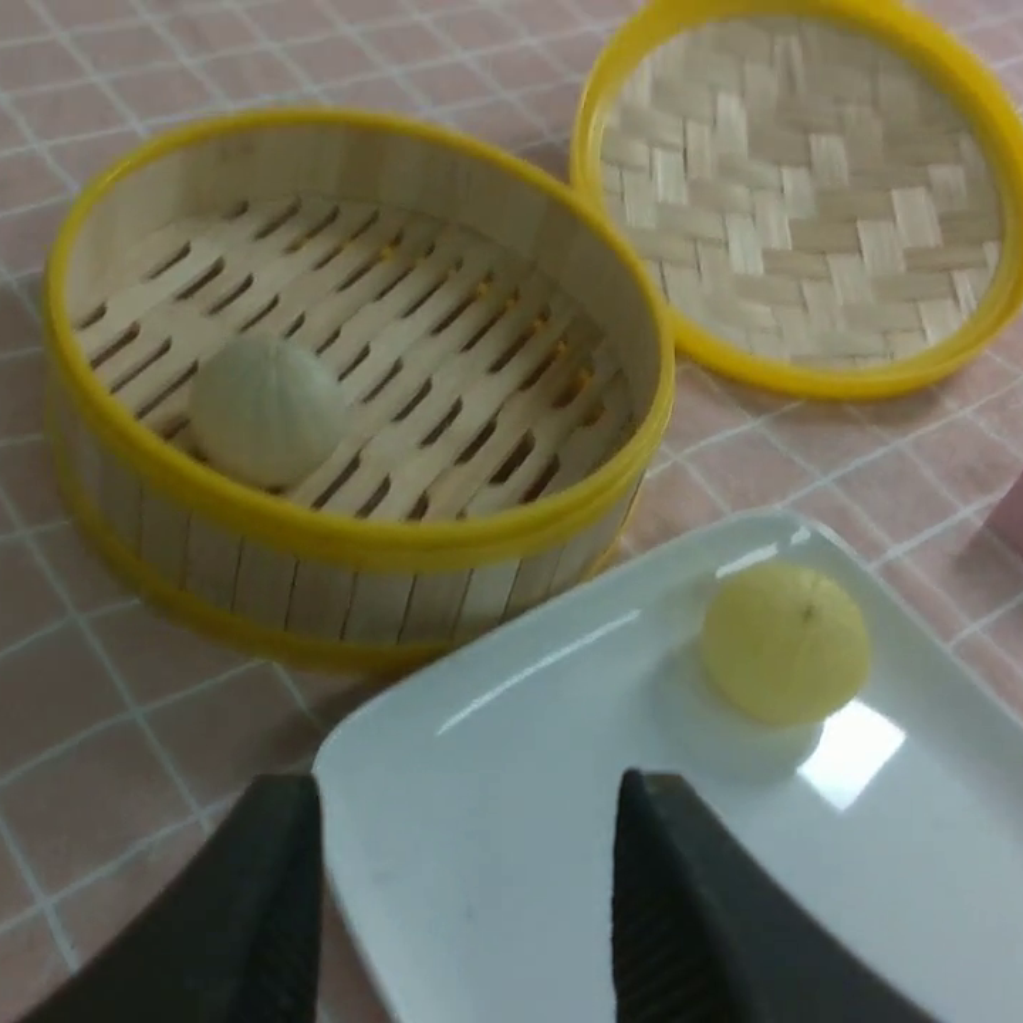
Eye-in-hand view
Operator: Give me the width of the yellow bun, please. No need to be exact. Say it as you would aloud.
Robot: fifty-three millimetres
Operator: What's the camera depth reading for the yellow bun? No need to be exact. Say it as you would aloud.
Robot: four hundred four millimetres
